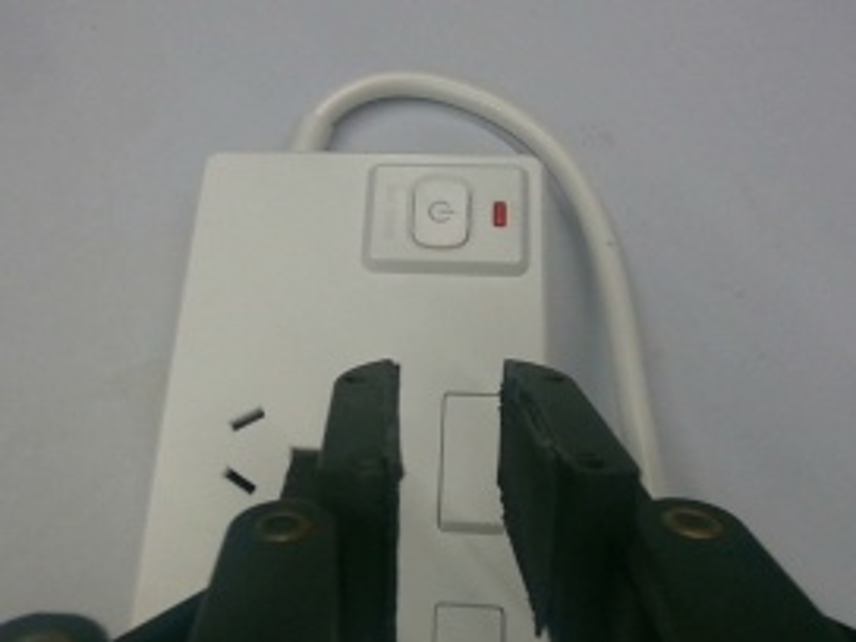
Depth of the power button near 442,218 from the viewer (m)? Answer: 0.159
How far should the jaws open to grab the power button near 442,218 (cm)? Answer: 1.2
